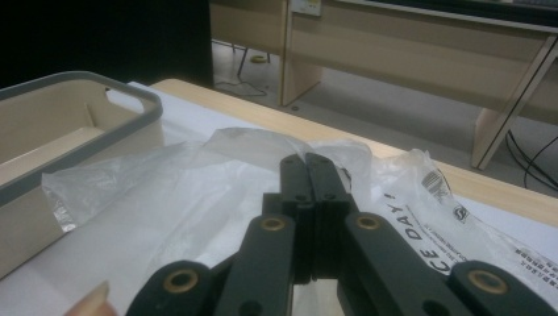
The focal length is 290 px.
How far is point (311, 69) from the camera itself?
2106 mm

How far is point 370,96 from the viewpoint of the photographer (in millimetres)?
2204

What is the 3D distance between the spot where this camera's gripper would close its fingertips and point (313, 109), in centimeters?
191.9

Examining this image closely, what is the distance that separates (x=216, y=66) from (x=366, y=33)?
4.706ft

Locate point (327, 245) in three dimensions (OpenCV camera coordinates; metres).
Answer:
(0.013, 0.024, 0.079)

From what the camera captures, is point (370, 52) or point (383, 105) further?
point (383, 105)

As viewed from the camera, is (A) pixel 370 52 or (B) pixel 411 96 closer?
(A) pixel 370 52

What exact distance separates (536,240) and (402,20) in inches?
50.69

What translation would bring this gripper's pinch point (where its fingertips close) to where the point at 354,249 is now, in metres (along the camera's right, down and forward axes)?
(0.008, 0.014, -0.049)

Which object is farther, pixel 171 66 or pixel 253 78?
pixel 253 78

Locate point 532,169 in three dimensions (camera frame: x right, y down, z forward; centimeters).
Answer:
(135.9, 5.9, 152.1)

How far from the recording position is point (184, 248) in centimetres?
28.7

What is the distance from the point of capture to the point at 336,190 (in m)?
0.084

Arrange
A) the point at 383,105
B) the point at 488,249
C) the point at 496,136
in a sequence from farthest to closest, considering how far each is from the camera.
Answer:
the point at 383,105 → the point at 496,136 → the point at 488,249

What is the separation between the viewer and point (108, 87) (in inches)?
15.97

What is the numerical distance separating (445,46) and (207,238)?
1.453 meters

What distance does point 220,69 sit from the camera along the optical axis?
2435 mm

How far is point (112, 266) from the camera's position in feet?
0.887

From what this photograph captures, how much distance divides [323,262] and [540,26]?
1.525 meters

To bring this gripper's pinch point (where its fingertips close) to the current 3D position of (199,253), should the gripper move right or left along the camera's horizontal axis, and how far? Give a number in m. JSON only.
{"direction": "left", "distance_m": 0.087}

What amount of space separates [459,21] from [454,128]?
0.867 m

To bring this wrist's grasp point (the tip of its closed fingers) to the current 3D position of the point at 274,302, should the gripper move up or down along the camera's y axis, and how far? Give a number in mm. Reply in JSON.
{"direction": "down", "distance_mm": 17}

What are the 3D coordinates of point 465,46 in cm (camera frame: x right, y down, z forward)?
(84.0, -50.1, 127.8)

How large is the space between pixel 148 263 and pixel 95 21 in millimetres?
1049

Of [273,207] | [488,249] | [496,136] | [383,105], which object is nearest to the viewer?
[273,207]

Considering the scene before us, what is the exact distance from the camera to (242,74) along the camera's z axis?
2.373m

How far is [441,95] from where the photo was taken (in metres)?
1.447
